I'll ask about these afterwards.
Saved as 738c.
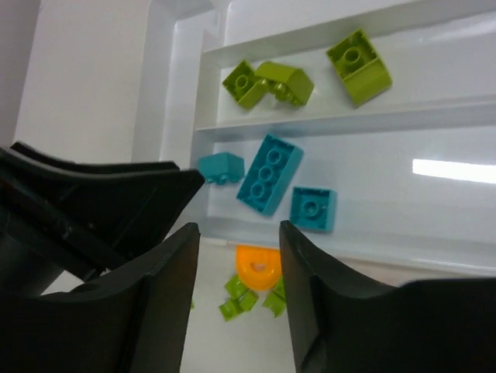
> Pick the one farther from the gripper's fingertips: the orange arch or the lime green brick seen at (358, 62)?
the lime green brick
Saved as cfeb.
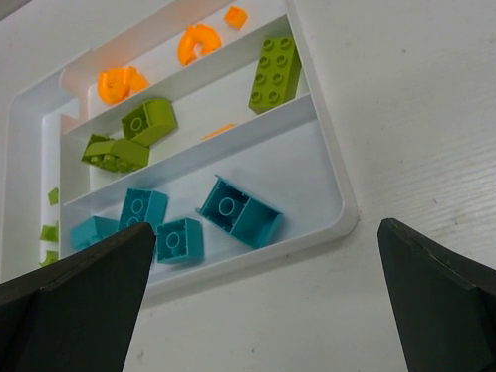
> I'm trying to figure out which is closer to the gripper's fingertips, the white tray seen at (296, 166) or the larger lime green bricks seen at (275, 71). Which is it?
the white tray
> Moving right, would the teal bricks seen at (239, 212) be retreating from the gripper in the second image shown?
no
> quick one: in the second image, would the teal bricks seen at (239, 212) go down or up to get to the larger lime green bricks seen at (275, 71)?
up
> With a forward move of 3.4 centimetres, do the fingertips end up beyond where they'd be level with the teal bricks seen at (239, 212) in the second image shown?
no
